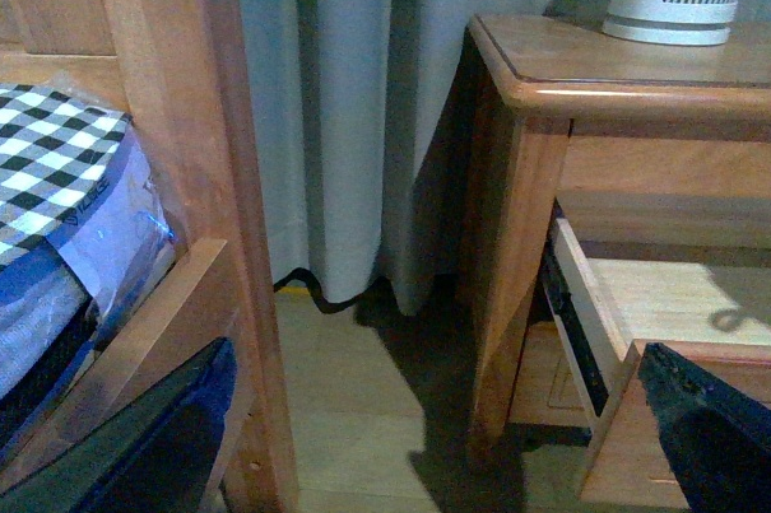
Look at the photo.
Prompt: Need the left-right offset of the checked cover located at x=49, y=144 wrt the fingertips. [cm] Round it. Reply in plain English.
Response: 19 cm left.

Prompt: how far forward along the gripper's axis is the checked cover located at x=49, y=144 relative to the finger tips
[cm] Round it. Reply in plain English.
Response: Something like 19 cm.

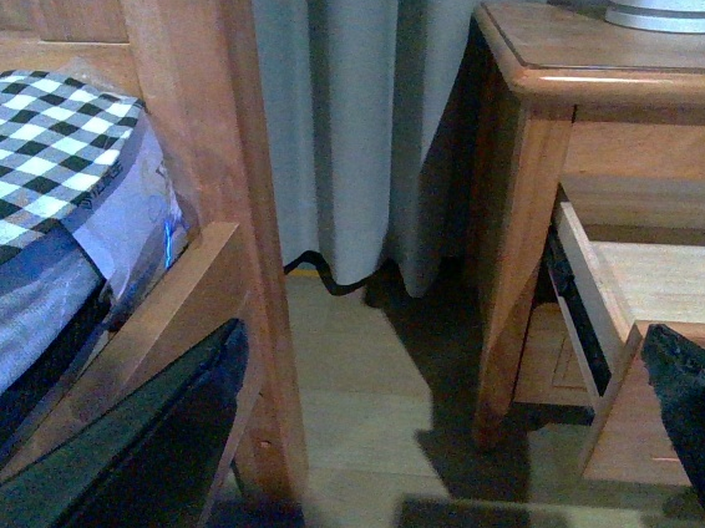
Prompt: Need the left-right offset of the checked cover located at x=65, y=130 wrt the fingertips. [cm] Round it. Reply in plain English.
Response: 19 cm left.

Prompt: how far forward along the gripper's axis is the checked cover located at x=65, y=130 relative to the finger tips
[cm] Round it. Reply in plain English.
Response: Something like 19 cm.

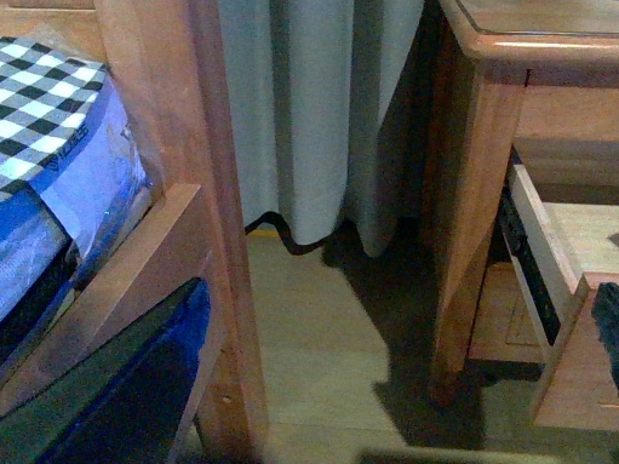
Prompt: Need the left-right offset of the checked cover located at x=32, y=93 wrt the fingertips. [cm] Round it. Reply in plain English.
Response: 19 cm left.

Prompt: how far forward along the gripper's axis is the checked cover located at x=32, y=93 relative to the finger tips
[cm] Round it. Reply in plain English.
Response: Something like 19 cm.

